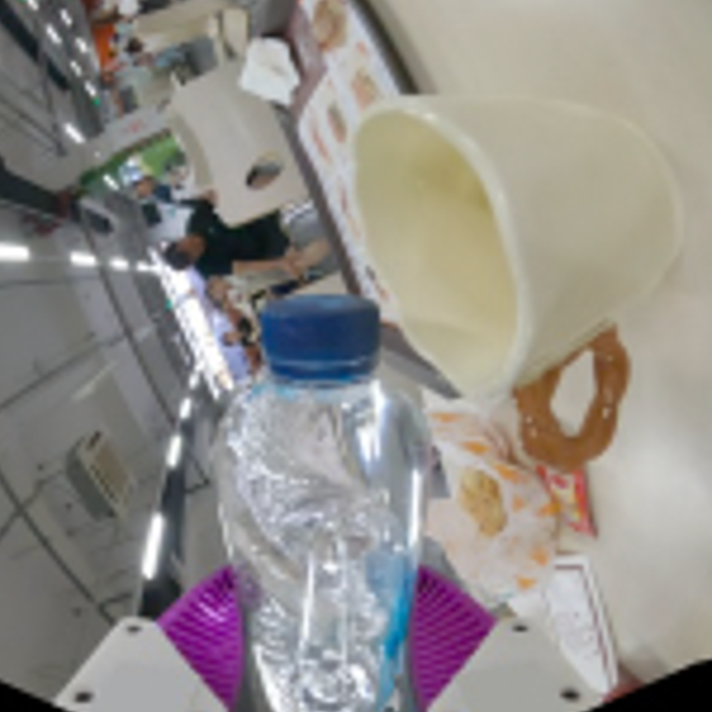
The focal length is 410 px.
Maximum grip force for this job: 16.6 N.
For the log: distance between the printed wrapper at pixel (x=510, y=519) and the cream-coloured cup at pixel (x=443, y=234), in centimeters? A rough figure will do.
about 24 centimeters

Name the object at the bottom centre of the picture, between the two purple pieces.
It is a clear plastic bottle with a blue cap.

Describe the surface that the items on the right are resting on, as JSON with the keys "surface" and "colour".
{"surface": "tabletop", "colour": "off-white"}

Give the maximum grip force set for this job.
The maximum grip force is 16.6 N.

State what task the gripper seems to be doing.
The gripper seems to be picking up or moving a plastic bottle at a table.

